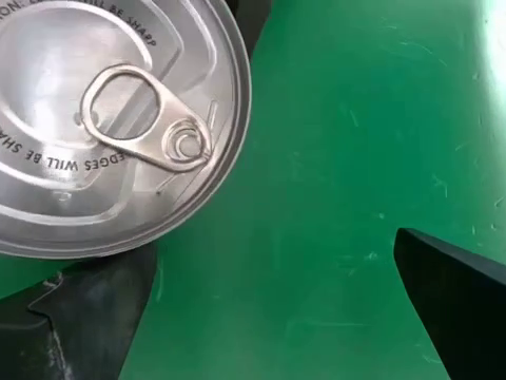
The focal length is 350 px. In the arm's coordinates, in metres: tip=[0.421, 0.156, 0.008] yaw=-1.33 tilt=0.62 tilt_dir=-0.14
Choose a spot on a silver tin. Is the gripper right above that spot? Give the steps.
Silver tin: pixel (7, 100)
Going straight down, the gripper lands at: (267, 250)
Offset right in the picture ≈ -0.075 m
Offset up in the picture ≈ 0.031 m
Picture right, in the arm's axes = (cos(yaw), sin(yaw)) = (cos(-1.33), sin(-1.33)) = (0.238, -0.971)
Picture up, in the arm's axes = (-sin(yaw), cos(yaw)) = (0.971, 0.238)
Move = offset right * picture right + offset up * picture up = -0.075 * (0.238, -0.971) + 0.031 * (0.971, 0.238) = (0.012, 0.080) m
Goal = tip + move = (0.421, 0.156) + (0.012, 0.080) = (0.433, 0.236) m
Distance to move = sqrt(0.012^2 + 0.080^2) = 0.081 m
Lined up (within 0.02 m)? 0.081 >= 0.02, so no
